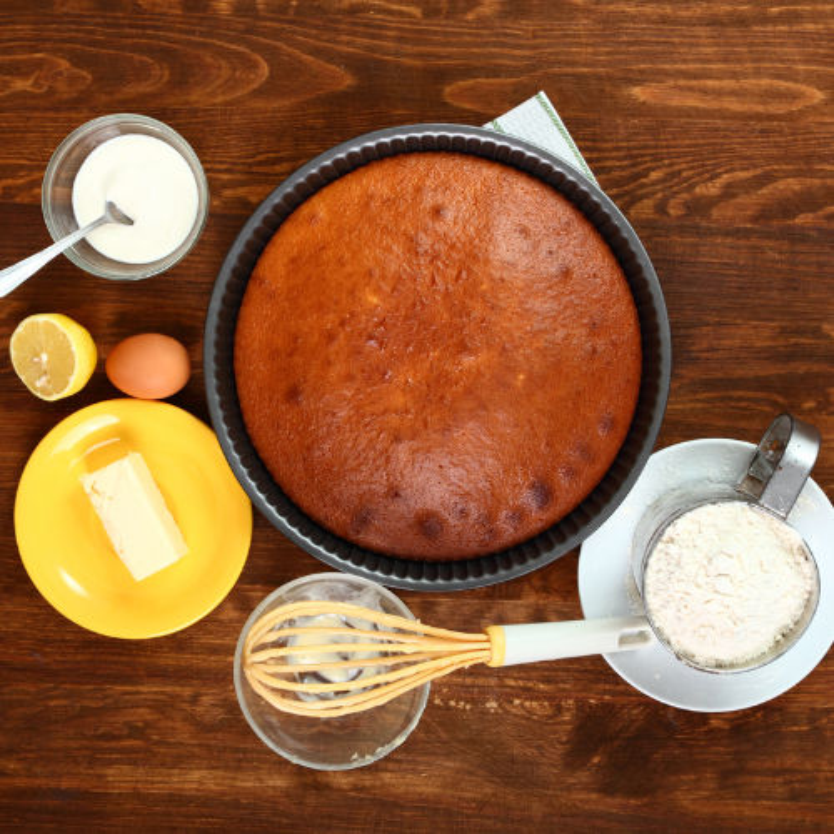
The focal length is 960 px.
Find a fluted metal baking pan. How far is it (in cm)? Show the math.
Pixel: (404, 566)
Opposite edges: (214, 289), (658, 429)
Size in pixels = √((658 − 214)² + (429 − 289)²) = 466 px
Actual size ≈ 29.9 cm
Depth = focal length × actual size ÷ size in pixels = 960 × 29.9 ÷ 466 = 61.6 cm
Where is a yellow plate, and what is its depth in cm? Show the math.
Pixel: (84, 537)
Opposite edges: (67, 417), (195, 621)
Size in pixels = √((195 − 67)² + (621 − 417)²) = 241 px
Actual size ≈ 17.4 cm
Depth = focal length × actual size ÷ size in pixels = 960 × 17.4 ÷ 241 = 69.3 cm
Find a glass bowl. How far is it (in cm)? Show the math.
Pixel: (341, 729)
Opposite edges: (309, 576), (344, 769)
Size in pixels = √((344 − 309)² + (769 − 576)²) = 196 px
Actual size ≈ 13.9 cm
Depth = focal length × actual size ÷ size in pixels = 960 × 13.9 ÷ 196 = 68.1 cm
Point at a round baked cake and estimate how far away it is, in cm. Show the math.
Pixel: (436, 356)
Opposite edges: (422, 559), (452, 155)
Size in pixels = √((452 − 422)² + (559 − 155)²) = 405 px
Actual size ≈ 25.7 cm
Depth = focal length × actual size ÷ size in pixels = 960 × 25.7 ÷ 405 = 60.9 cm
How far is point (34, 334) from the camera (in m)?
0.676
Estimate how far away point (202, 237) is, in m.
0.691
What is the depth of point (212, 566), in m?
0.691
